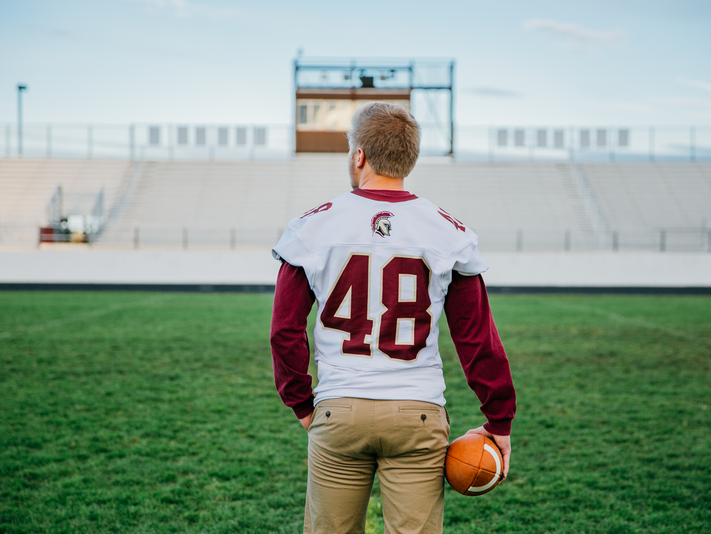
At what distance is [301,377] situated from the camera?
1.69m

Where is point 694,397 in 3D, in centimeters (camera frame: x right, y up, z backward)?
(310, -119, -556)

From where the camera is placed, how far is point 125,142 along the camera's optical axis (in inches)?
971

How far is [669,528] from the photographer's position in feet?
9.93

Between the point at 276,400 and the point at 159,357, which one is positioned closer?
the point at 276,400

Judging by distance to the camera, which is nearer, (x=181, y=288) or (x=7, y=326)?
(x=7, y=326)

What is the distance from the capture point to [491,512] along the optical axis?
3.26 meters

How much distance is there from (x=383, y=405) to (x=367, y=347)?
153 mm

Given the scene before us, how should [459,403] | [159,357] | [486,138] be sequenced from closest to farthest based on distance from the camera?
[459,403]
[159,357]
[486,138]

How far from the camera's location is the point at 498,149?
25.1m

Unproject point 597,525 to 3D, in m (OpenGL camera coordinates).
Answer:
(1.22, -1.30, -3.07)

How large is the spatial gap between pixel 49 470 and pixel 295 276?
2.99 metres

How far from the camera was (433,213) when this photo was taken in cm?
165

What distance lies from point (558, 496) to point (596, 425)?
150cm

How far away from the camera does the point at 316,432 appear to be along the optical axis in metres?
1.65

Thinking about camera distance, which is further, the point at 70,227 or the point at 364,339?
the point at 70,227

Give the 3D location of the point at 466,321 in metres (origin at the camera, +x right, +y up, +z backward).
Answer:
(0.31, -0.15, -1.69)

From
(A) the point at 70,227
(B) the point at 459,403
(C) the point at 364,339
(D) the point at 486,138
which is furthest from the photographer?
(D) the point at 486,138

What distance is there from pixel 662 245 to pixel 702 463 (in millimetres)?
15821

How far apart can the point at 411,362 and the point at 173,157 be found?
83.1ft

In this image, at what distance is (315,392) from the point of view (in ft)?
5.66

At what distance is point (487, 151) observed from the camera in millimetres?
25132

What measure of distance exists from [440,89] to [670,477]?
23.1 m
